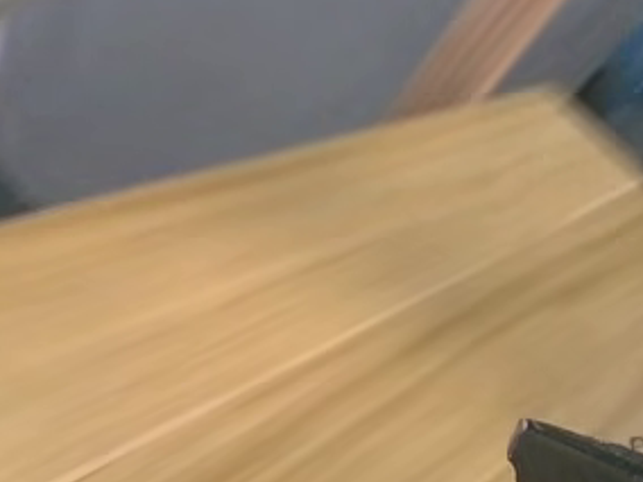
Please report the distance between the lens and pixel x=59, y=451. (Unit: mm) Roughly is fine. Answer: 268 millimeters
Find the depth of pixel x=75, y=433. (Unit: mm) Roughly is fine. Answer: 276 millimeters
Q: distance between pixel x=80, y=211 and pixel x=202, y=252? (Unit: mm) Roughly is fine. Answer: 53 millimeters
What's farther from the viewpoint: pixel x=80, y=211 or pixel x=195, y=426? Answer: pixel x=80, y=211
